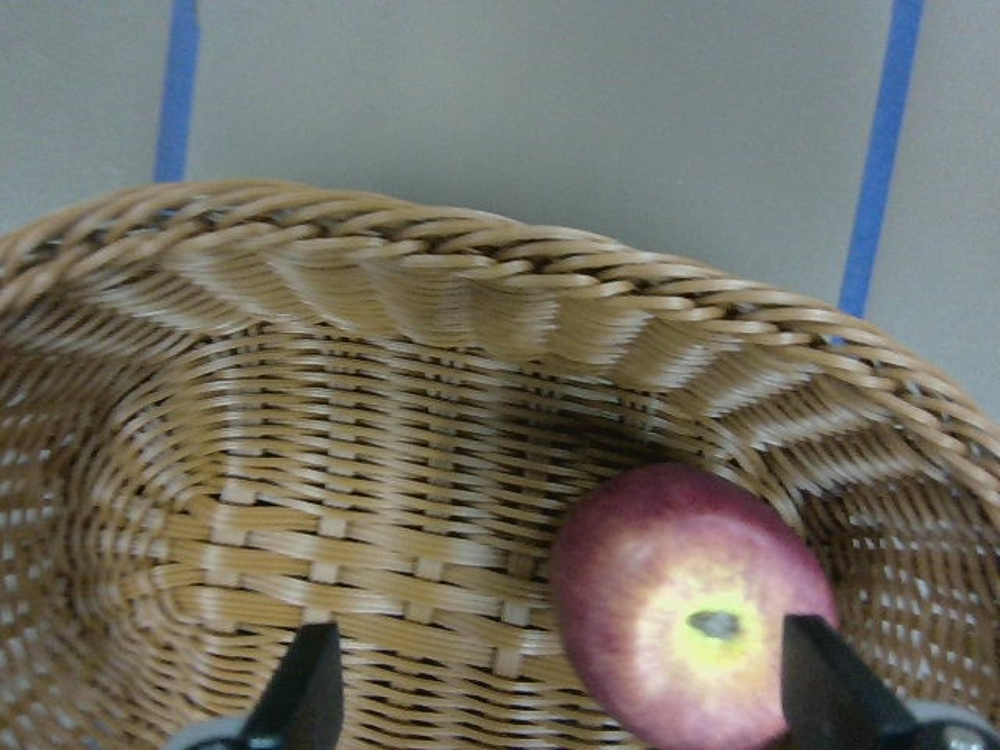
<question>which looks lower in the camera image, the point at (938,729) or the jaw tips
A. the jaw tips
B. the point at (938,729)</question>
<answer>B</answer>
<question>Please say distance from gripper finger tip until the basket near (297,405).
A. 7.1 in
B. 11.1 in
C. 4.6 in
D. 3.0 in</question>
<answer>C</answer>
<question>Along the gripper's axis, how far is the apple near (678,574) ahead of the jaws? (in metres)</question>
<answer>0.022 m</answer>
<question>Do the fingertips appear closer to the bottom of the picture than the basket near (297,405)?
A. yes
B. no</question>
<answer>A</answer>
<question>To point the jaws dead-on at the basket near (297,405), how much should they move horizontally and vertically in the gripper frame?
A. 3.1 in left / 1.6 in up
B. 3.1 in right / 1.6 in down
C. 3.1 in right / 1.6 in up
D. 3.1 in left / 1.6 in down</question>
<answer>A</answer>
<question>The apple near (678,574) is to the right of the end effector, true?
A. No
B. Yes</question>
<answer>B</answer>
